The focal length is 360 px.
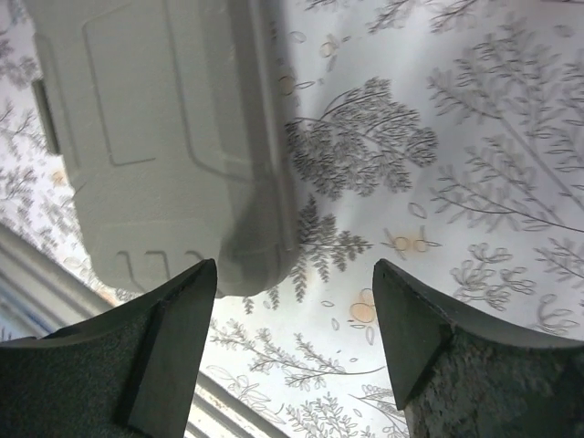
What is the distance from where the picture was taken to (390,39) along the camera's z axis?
15.2cm

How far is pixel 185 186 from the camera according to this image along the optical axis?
15.5cm

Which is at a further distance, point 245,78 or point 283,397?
point 283,397

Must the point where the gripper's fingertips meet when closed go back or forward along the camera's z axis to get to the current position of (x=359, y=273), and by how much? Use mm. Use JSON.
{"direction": "forward", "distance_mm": 33}

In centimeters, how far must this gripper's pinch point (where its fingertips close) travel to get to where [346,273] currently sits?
4.6

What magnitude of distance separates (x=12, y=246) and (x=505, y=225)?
0.38 metres

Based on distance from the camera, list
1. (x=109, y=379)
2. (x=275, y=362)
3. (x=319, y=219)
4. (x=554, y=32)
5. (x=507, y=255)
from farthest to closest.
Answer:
(x=275, y=362) → (x=319, y=219) → (x=507, y=255) → (x=554, y=32) → (x=109, y=379)

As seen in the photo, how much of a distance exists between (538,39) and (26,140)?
0.33m

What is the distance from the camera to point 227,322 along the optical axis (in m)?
0.23

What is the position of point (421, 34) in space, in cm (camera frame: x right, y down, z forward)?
(5.2, -7.8, 14.7)

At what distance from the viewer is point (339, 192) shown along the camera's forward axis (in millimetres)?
177

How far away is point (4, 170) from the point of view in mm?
295

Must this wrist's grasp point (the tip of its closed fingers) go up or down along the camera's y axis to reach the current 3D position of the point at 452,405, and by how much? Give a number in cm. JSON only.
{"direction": "down", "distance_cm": 2.0}

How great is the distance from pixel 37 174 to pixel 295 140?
0.734 ft

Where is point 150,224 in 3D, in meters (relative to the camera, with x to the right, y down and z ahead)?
(-0.069, 0.001, 0.170)

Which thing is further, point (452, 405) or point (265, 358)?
point (265, 358)

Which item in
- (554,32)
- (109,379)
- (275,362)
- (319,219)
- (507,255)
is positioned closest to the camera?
(109,379)

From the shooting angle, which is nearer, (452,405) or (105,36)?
(452,405)

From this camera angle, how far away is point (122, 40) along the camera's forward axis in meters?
0.15

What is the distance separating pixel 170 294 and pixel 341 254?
10.1 centimetres

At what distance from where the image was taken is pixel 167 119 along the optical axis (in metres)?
0.15

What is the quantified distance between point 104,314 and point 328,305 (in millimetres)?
126

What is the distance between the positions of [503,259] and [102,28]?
202 mm

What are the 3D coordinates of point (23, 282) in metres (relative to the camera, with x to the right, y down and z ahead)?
(-0.248, 0.054, 0.322)

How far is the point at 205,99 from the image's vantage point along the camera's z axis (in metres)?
0.14

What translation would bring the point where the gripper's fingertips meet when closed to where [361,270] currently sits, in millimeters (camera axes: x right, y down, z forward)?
(34, 5, 32)

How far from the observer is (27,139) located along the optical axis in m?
0.27
